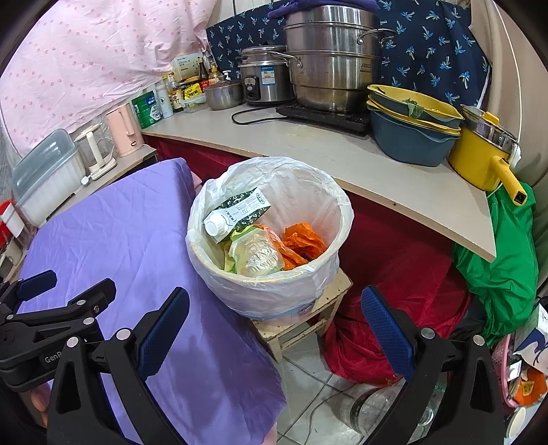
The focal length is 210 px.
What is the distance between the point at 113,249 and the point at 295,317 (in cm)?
41.2

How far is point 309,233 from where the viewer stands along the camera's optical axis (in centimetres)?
39.3

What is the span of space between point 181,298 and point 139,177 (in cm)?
57.5

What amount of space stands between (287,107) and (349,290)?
1.980 ft

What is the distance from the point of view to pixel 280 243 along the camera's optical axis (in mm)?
335

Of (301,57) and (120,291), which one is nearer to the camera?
(120,291)

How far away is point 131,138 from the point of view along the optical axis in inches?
29.48

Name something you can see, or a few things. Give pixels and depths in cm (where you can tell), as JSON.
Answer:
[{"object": "yellow pot", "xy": [480, 154]}, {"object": "green bag", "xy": [500, 267]}, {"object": "curved counter", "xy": [308, 151], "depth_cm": 43.1}, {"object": "rice cooker", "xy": [264, 82], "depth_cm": 64.7}, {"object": "clear green wrapper", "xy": [255, 253]}, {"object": "orange wrapper", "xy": [303, 241], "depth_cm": 39.0}]

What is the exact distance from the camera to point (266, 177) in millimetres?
408

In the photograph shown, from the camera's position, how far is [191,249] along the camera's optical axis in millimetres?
290

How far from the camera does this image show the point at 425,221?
276 millimetres

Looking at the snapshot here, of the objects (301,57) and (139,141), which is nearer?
(301,57)

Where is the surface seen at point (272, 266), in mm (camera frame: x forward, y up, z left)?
(319, -55, 4)

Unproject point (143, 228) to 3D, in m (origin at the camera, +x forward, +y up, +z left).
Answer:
(0.364, 0.003, 0.262)

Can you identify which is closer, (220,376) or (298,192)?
(220,376)

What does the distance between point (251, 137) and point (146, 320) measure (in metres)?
0.522

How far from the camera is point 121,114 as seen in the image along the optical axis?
64.0 centimetres

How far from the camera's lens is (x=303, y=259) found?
0.360 metres
